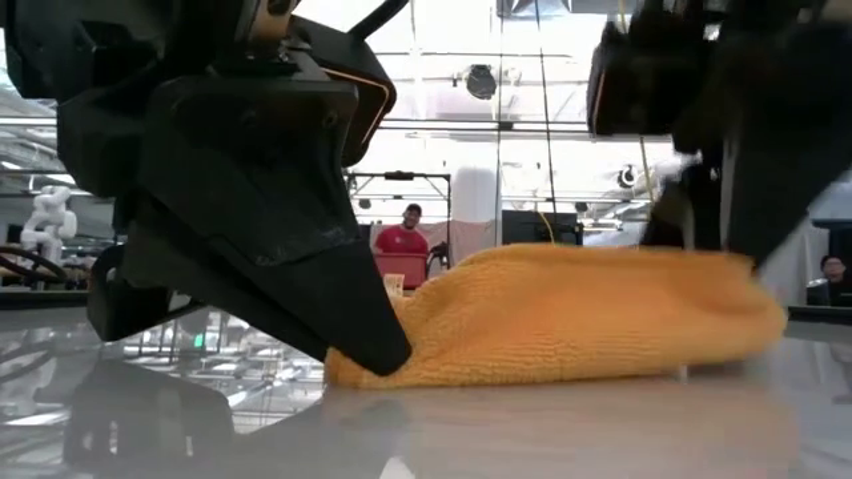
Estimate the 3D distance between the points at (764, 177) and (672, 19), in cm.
8.9
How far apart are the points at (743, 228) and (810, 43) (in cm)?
7.1
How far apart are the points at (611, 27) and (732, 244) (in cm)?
12.1
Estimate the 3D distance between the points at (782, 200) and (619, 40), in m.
0.112
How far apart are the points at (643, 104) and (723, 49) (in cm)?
6.2
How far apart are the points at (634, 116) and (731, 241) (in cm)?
10.7
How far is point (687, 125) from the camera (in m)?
0.229
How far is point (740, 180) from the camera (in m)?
0.149
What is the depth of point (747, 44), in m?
0.154
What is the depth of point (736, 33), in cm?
19.4
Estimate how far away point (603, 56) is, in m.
0.212
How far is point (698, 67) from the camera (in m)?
0.200
